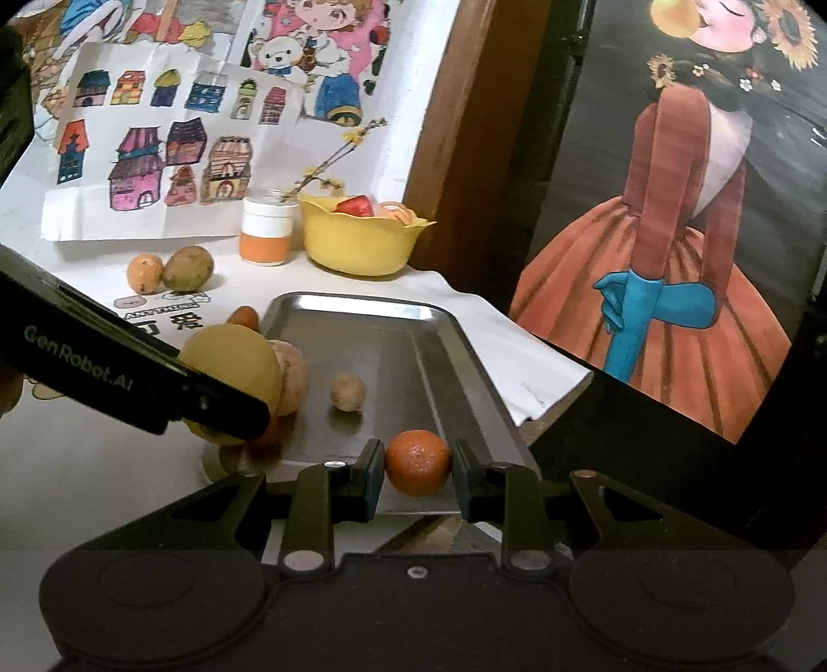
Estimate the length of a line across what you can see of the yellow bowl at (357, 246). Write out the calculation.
Physical span ≈ 16.8 cm
Edge pixels: (303, 225), (411, 253)
Span in pixels = √((411 - 303)² + (253 - 225)²) = 112 px
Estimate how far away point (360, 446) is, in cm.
24.6
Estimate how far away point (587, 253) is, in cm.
70.5
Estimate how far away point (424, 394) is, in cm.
31.7
